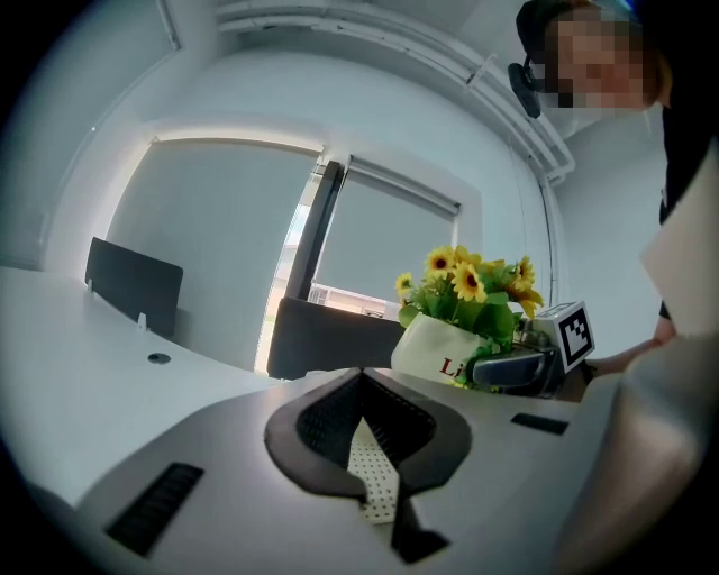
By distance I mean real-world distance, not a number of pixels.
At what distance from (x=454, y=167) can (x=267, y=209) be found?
1.02 meters

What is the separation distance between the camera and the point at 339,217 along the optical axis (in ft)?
2.58

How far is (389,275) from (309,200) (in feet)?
1.83

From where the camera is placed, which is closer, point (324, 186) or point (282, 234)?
point (282, 234)

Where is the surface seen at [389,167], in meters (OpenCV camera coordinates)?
(0.159, -0.625, 0.759)

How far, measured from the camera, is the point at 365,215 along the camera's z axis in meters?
0.82

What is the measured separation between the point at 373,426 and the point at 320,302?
744 mm

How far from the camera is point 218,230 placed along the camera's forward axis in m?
0.60

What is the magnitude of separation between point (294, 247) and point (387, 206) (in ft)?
1.72

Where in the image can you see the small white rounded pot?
(433, 348)

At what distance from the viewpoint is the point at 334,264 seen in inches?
30.06

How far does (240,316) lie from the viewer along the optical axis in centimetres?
60.4

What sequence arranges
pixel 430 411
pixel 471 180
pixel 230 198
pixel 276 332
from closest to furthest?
pixel 430 411, pixel 276 332, pixel 230 198, pixel 471 180

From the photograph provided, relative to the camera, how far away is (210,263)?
0.58 meters

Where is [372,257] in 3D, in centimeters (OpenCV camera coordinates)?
(6.7, -15.0, 80.7)

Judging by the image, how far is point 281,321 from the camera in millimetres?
457

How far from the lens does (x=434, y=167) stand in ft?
2.41
